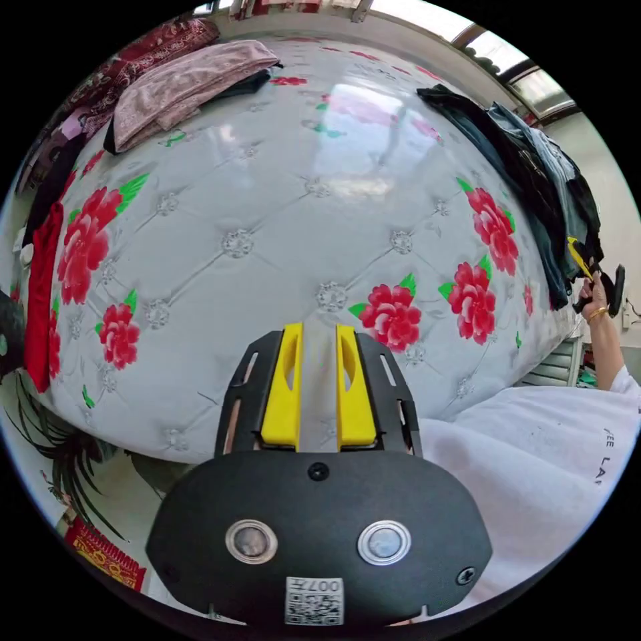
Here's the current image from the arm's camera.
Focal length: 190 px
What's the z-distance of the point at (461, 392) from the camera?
Approx. 23.1 cm

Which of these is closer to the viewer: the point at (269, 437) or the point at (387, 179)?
The point at (269, 437)

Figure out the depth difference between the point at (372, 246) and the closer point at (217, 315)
Approx. 3.5 cm

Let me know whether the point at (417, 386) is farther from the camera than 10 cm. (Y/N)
Y

